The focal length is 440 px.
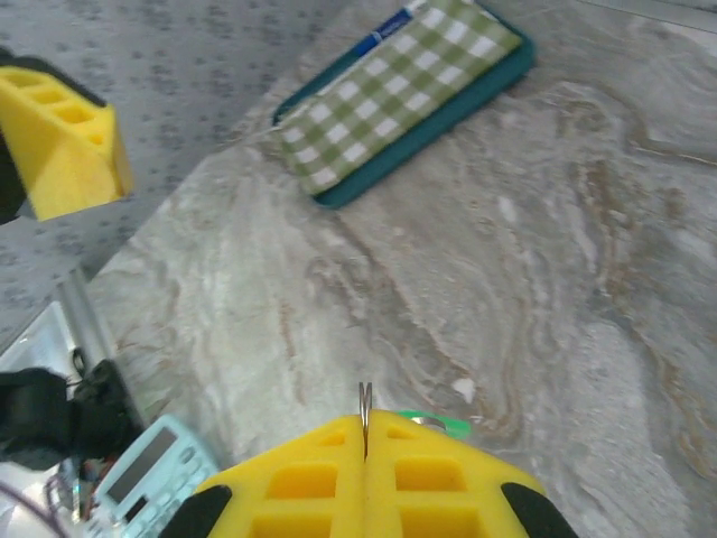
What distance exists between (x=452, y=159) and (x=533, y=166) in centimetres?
8.7

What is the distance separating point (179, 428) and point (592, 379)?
39.4cm

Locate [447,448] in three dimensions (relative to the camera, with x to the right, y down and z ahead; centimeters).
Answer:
(1.5, 3.0, 7.4)

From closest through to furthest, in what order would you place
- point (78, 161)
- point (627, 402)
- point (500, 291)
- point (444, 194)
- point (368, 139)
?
point (78, 161) < point (627, 402) < point (500, 291) < point (444, 194) < point (368, 139)

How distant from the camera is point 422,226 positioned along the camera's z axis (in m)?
0.464

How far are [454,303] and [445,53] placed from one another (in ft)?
1.058

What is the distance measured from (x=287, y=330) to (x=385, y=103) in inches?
11.94

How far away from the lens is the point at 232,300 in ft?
1.759

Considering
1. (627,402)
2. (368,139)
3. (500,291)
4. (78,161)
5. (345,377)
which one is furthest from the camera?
(368,139)

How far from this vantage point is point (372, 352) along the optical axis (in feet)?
1.418

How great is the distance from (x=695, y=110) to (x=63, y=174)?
48.7cm

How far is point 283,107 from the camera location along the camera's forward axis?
61.9 cm

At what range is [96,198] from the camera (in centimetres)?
15.4

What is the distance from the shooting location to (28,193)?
0.171m

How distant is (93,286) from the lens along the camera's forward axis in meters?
0.668

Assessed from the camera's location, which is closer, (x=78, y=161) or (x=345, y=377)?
(x=78, y=161)

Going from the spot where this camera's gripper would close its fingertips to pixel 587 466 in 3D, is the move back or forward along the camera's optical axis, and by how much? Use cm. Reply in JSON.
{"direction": "forward", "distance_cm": 23.0}

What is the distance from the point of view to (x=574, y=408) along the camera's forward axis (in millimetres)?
342

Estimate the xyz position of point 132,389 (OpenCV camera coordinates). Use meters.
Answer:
(-0.287, 0.151, 0.548)

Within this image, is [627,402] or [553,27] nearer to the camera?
[627,402]

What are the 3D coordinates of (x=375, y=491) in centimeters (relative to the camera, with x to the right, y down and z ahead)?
(0.2, 3.2, 6.2)

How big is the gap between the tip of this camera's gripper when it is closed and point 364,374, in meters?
0.339

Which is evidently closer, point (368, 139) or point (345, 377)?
point (345, 377)

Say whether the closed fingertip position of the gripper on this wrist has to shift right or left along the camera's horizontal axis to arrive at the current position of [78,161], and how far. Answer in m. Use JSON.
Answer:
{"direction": "left", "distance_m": 0.097}

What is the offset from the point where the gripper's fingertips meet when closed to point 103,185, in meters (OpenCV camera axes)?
(-0.089, -0.064, 0.056)

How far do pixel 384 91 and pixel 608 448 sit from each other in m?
0.456

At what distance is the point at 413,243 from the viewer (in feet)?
1.511
